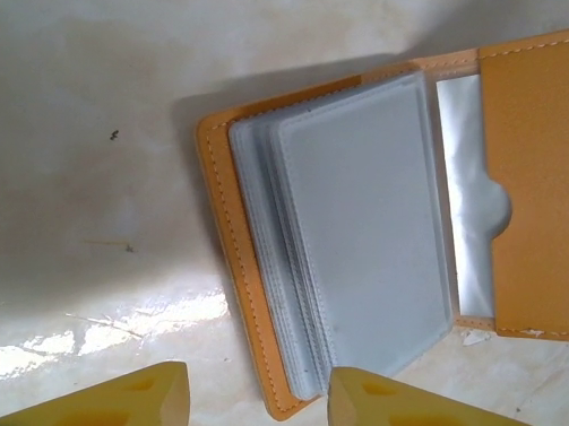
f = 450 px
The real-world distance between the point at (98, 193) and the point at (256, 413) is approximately 0.093m.
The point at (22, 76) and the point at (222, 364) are 0.102m apart.
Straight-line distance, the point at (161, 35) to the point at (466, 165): 0.104m.
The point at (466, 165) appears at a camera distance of 0.152m.
